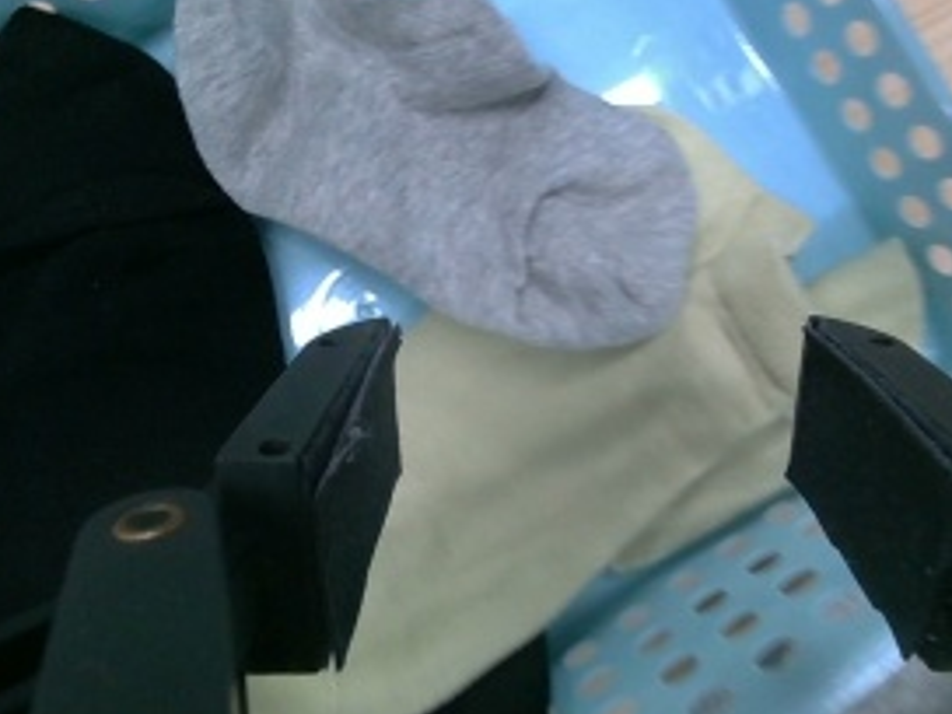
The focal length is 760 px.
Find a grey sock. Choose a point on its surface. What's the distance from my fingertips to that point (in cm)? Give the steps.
Where the fingertips would meet: at (590, 376), depth ≈ 11.4 cm
Grey sock: at (386, 127), depth ≈ 18.5 cm
Ahead = object depth - fingertip depth = 18.5 - 11.4 = 7.1 cm
Right of the fingertips ≈ -4.3 cm
Down from the fingertips ≈ -5.6 cm
Straight-line distance = √(ahead² + right² + down²) = √(7.1² + (-4.3)² + (-5.6)²) = 10.0 cm
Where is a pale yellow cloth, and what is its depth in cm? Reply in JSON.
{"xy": [582, 456], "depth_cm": 18.9}
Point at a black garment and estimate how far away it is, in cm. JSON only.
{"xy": [33, 351], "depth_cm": 17.1}
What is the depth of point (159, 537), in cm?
6.3
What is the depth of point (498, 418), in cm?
19.1
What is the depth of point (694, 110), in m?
0.215
